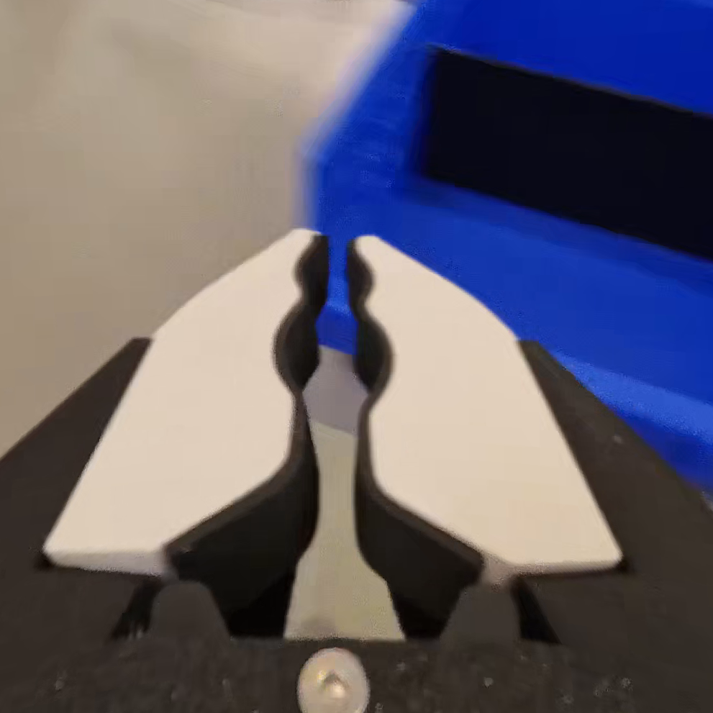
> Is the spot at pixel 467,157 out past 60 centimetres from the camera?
No
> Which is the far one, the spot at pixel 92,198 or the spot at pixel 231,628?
The spot at pixel 92,198
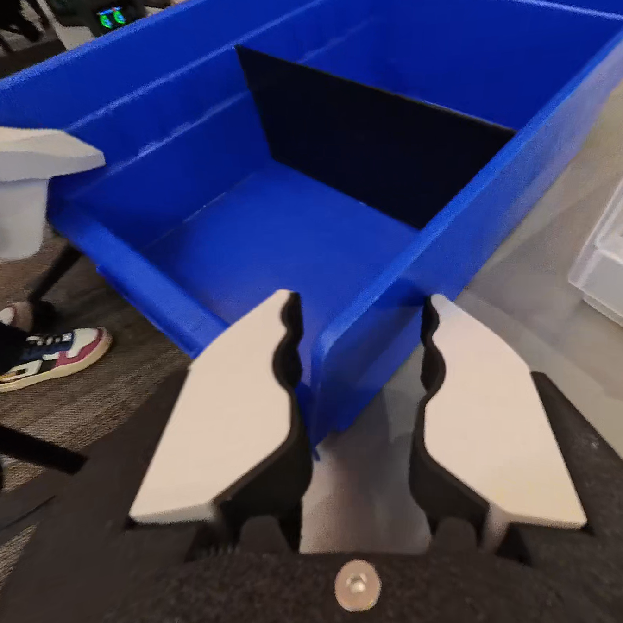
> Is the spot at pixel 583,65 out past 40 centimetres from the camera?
No
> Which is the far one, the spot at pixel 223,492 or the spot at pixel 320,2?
The spot at pixel 320,2
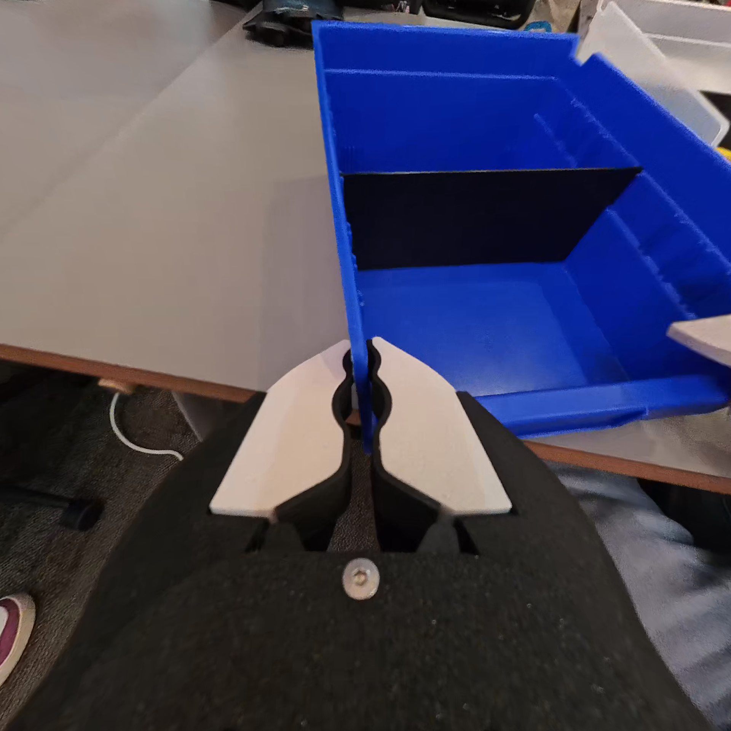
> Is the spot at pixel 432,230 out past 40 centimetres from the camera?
No
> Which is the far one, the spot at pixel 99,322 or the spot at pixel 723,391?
The spot at pixel 99,322
